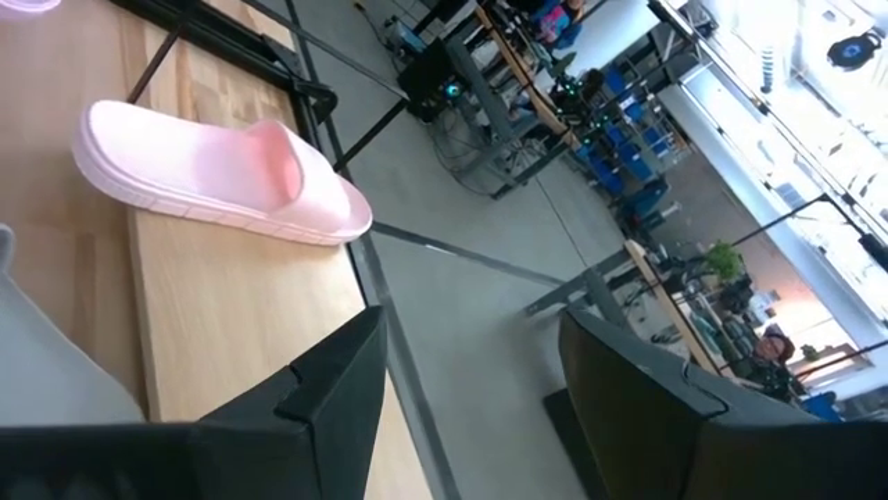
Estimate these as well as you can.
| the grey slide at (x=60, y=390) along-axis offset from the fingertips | 4.0 inches |
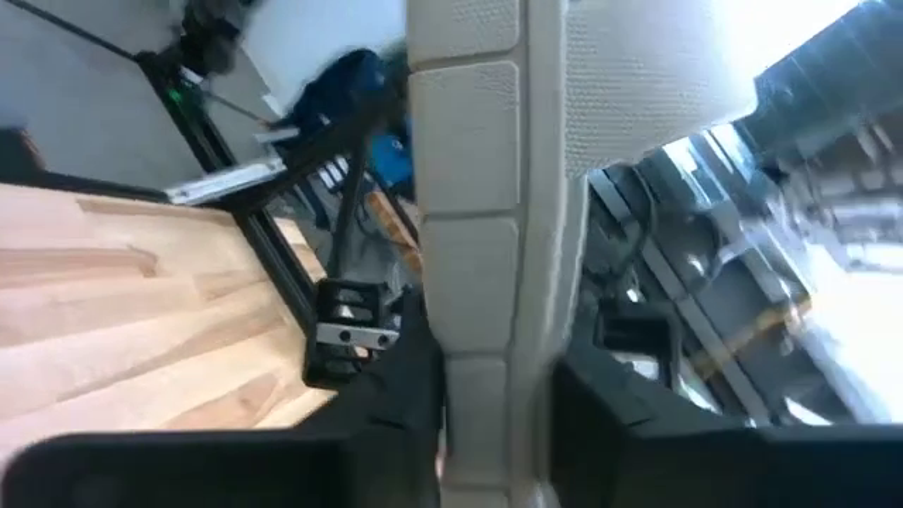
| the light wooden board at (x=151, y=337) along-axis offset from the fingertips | 10.1 inches |
